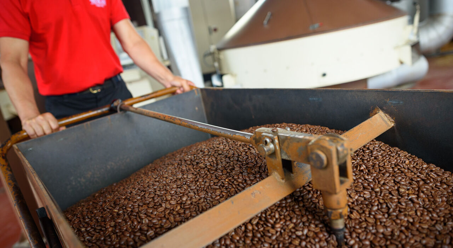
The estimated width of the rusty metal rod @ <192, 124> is 2cm.
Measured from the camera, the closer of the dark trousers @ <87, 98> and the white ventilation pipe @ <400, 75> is the dark trousers.
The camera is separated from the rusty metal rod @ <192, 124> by 88cm.
